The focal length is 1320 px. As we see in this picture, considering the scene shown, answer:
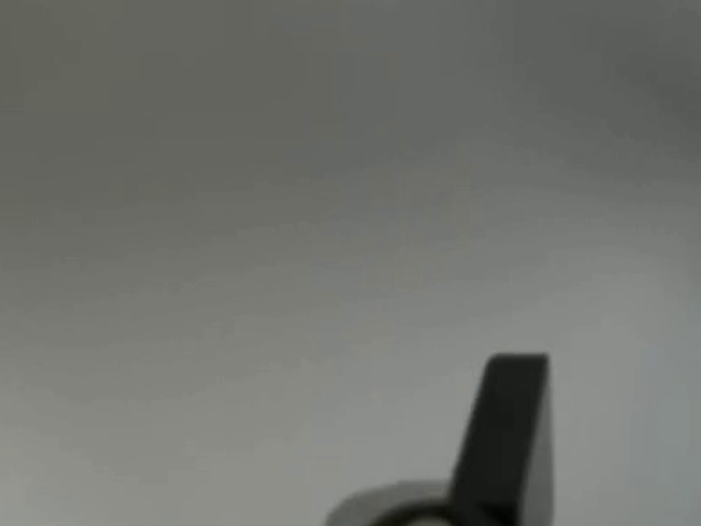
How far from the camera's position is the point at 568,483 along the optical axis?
28.7 centimetres

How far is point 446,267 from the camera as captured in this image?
0.902 feet

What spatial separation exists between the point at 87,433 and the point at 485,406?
0.17 meters

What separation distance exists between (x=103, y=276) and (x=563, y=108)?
0.325 feet

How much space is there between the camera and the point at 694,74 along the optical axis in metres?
0.25

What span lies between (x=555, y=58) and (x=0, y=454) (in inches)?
5.68

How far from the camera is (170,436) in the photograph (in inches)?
11.68

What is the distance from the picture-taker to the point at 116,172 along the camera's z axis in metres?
0.28

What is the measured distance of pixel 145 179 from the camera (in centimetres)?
27.8

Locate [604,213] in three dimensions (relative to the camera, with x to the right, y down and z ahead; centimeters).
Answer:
(5.1, -1.0, 26.6)

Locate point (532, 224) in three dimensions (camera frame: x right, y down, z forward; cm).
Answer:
(3.7, -0.8, 26.9)

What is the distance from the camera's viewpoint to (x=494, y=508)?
0.13 m

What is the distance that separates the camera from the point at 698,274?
0.27 metres

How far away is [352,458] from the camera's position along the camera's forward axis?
0.959ft

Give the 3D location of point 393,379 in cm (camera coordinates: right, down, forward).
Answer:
(1.0, 2.5, 28.5)

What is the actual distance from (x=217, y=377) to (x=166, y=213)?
0.04 meters
